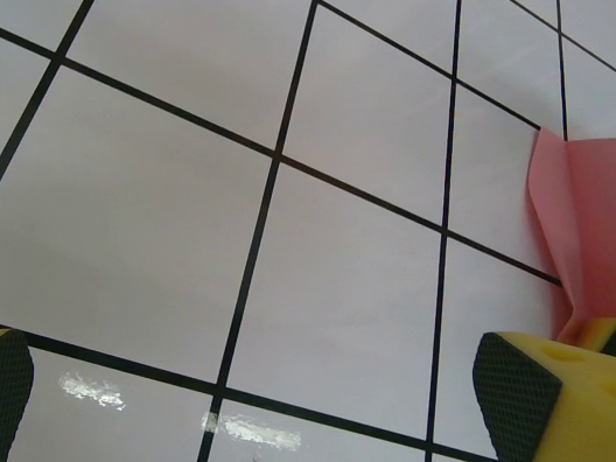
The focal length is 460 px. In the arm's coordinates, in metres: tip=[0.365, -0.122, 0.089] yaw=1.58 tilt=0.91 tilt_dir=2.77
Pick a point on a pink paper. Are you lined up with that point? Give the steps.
Pink paper: pixel (573, 175)
Going straight down, the gripper lands at: (153, 353)
Offset right in the image ≈ 0.263 m
Offset up in the image ≈ 0.109 m
Image right, in the arm's axes = (cos(yaw), sin(yaw)) = (cos(1.58), sin(1.58)) = (-0.009, 1.000)
Image up, in the arm's axes = (-sin(yaw), cos(yaw)) = (-1.000, -0.009)
Move = offset right × image right + offset up × image up = 0.263 × (-0.009, 1.000) + 0.109 × (-1.000, -0.009) = (-0.111, 0.262) m
New position = tip + move = (0.365, -0.122) + (-0.111, 0.262) = (0.254, 0.140) m
Distance to move = √((-0.111)² + 0.262²) = 0.285 m
Lined up (within 0.02 m)? 0.285 ≥ 0.02, so no
